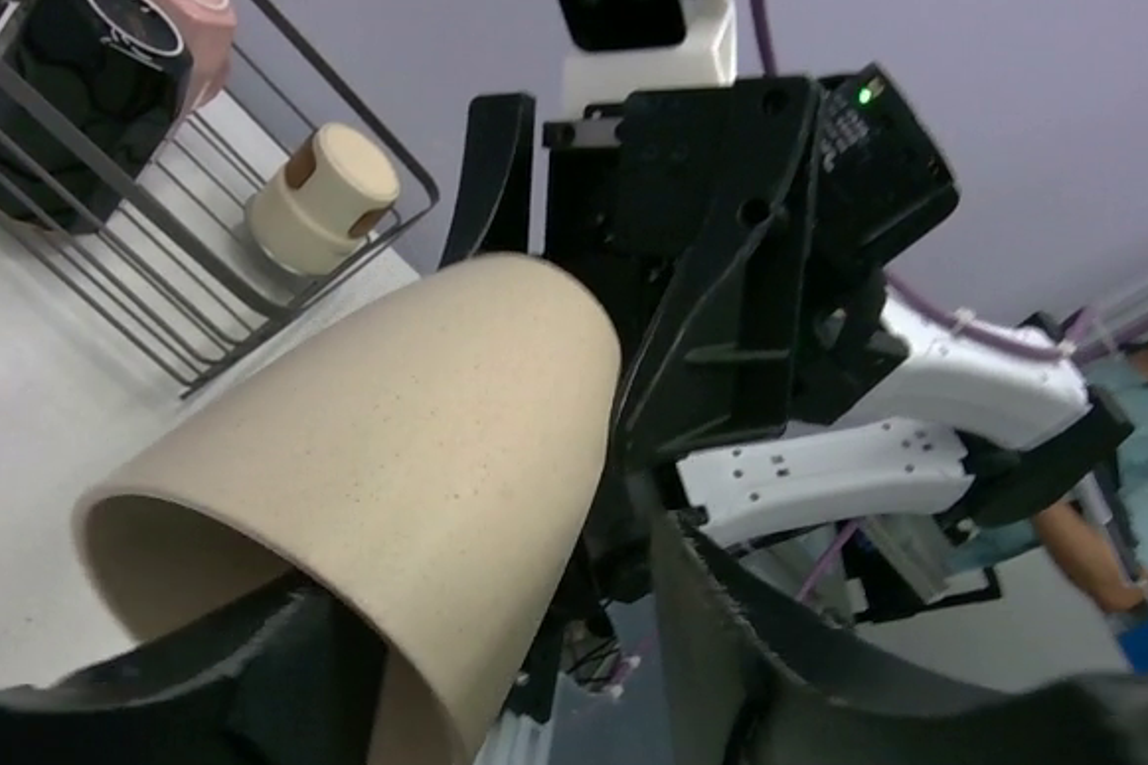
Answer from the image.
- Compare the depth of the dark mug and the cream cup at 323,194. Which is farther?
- The cream cup
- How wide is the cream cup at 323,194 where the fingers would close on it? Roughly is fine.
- Roughly 7 centimeters
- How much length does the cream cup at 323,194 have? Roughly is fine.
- Roughly 11 centimeters
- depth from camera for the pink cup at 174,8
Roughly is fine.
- Roughly 40 centimeters
